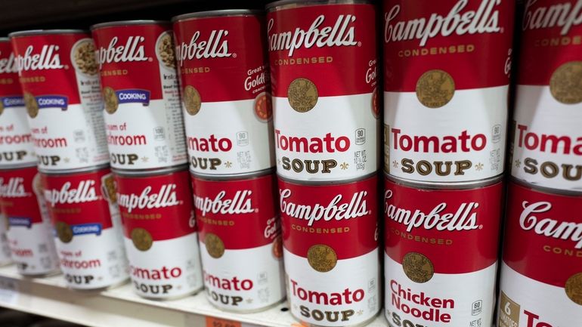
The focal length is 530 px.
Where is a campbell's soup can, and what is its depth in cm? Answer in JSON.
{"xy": [225, 91], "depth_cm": 35.1}
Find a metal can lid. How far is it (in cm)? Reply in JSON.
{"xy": [128, 23], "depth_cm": 36.7}
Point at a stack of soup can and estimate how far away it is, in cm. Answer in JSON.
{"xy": [232, 155], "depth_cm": 36.3}
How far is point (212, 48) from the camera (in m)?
0.35
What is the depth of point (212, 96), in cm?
35.3
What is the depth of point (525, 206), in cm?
30.9
